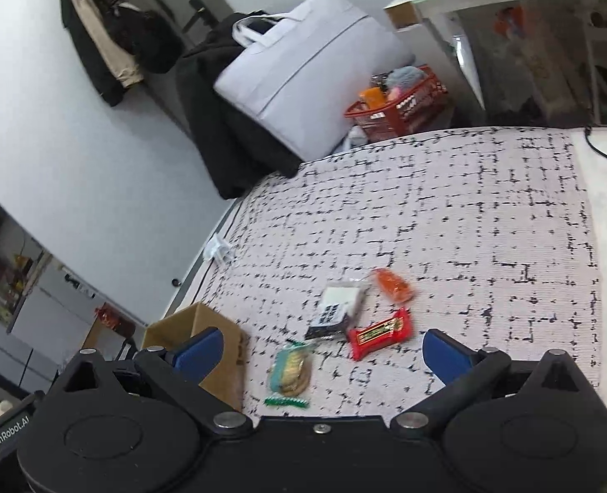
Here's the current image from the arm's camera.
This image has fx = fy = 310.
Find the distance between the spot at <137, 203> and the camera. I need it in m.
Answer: 1.364 meters
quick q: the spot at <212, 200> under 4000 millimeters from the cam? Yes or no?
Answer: yes
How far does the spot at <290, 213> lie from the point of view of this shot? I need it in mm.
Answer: 539 millimeters
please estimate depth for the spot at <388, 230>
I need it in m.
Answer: 0.391 meters
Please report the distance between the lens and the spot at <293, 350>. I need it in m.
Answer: 0.347 meters
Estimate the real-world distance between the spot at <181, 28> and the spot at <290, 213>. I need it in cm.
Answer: 101.7 centimeters
